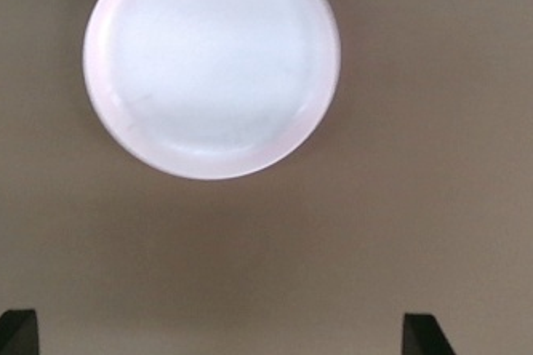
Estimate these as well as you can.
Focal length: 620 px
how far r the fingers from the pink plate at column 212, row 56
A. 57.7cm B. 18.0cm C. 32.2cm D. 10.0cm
C
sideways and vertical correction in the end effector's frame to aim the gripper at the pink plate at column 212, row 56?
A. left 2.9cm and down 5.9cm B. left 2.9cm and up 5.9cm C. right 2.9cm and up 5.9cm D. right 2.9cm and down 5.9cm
B
